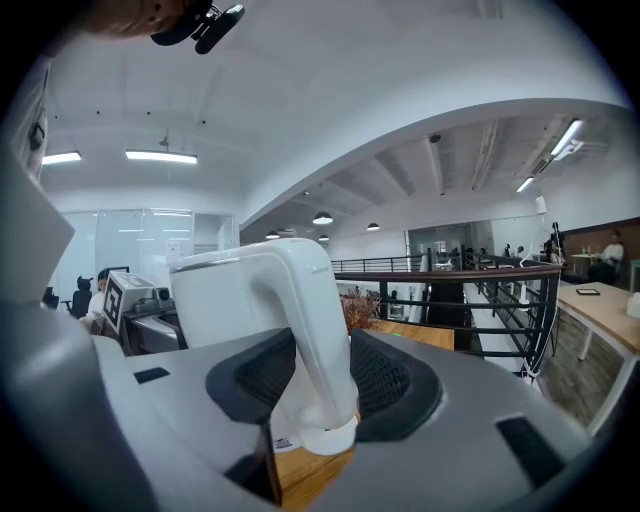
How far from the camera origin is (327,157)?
4.933 feet

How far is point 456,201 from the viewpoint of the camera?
176.13 inches

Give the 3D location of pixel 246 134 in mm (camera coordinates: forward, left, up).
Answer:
(2508, 1560, 2567)

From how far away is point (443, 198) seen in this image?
4.796 meters

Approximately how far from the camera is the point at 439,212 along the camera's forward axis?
4.998 meters

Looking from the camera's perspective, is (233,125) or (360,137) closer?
(360,137)

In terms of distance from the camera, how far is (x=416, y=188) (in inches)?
197.73

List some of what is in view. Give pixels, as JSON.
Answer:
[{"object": "handle", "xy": [310, 321]}]

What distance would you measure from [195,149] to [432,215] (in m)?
7.801

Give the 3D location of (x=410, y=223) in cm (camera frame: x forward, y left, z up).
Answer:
(583.0, -383.1, 138.0)

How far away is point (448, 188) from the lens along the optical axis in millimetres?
4516

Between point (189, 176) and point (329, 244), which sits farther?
point (329, 244)

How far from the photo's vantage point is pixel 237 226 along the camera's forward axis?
3475mm

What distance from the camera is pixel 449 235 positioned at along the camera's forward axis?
16.838 ft

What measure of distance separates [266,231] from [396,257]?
5805 millimetres

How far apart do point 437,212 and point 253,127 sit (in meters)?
6.637

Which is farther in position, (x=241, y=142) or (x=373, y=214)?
(x=373, y=214)

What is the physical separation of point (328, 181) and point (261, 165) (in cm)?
233.4
